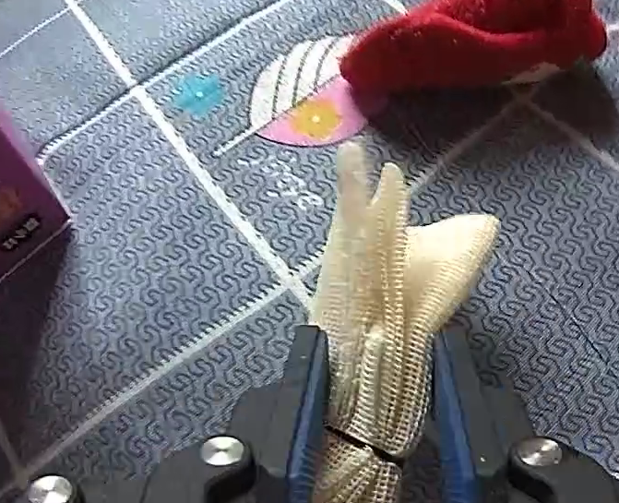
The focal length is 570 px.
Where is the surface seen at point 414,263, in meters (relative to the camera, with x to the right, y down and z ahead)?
(0.025, 0.003, 0.133)

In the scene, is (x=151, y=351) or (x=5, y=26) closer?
(x=151, y=351)

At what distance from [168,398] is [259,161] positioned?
0.270 feet

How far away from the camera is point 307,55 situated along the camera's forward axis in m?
0.208

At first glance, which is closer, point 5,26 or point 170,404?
point 170,404

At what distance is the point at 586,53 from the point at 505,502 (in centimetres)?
16.1

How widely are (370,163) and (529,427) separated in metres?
0.114

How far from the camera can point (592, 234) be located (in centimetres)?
15.8

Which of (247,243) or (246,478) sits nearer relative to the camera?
(246,478)

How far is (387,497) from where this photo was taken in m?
0.109

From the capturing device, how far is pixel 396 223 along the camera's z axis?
5.08 inches

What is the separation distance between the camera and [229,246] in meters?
0.174

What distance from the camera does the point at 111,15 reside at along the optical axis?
9.62 inches

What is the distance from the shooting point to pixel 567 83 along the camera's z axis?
187 mm

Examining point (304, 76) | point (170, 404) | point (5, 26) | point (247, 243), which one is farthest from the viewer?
point (5, 26)

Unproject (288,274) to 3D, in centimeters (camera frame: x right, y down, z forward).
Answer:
(-0.6, 0.7, 16.7)

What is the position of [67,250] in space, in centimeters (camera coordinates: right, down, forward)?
(-8.2, 0.1, 18.1)

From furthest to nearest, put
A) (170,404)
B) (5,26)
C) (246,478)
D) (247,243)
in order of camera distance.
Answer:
(5,26) > (247,243) > (170,404) > (246,478)

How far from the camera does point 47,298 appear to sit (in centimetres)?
17.3

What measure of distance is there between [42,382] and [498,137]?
168 millimetres

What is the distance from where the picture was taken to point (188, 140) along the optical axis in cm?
19.6

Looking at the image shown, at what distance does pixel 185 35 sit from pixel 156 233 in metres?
0.096

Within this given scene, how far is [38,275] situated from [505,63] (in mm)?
171
